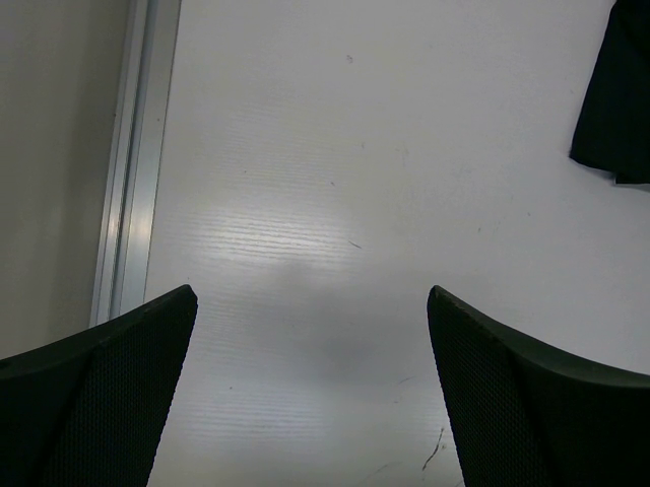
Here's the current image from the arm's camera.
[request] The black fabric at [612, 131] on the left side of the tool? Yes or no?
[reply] No.
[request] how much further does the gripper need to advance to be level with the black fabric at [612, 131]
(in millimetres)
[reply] About 236 millimetres.
